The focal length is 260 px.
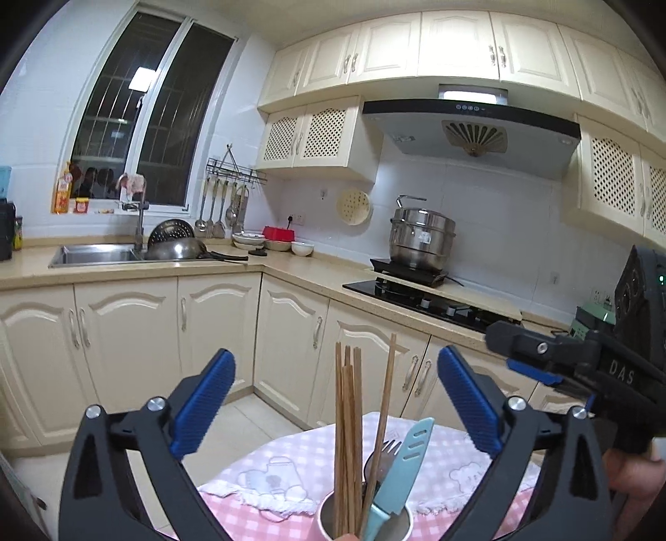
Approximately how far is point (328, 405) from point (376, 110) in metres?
1.28

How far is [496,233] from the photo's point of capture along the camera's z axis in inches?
43.36

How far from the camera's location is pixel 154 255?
897mm

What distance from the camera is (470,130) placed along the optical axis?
0.84 meters

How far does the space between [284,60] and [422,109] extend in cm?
118.0

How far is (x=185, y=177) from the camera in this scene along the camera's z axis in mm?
1311

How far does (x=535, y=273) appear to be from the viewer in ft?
3.26

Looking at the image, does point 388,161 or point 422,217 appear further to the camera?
point 388,161

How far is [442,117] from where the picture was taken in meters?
0.78

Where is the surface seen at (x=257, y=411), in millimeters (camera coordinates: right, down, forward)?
(-428, 730, 1230)

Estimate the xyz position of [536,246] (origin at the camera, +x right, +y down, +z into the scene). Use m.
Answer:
(0.999, -0.161, 0.979)

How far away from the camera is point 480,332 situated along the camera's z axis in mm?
738

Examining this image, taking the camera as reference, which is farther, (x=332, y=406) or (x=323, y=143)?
(x=323, y=143)

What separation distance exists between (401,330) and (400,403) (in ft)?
0.92

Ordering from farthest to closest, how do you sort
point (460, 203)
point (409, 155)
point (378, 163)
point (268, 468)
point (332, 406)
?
point (378, 163) → point (409, 155) → point (460, 203) → point (332, 406) → point (268, 468)

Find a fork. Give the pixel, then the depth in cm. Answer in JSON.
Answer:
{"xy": [385, 450], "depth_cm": 18.7}

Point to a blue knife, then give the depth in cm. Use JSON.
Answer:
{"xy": [400, 470], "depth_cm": 16.7}

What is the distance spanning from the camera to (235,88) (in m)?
1.24

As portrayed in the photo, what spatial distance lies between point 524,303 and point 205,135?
6.733ft
